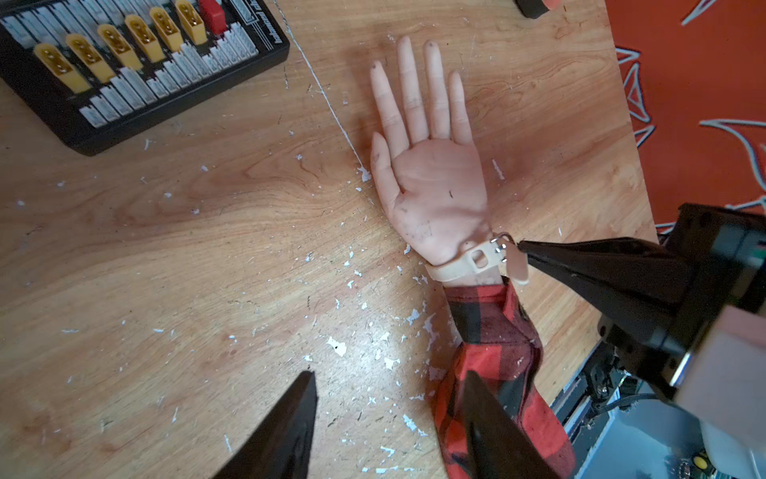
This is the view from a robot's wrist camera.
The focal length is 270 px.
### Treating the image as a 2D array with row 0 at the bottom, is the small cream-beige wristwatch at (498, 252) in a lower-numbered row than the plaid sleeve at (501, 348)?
no

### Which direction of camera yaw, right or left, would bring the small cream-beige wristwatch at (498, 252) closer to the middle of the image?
right

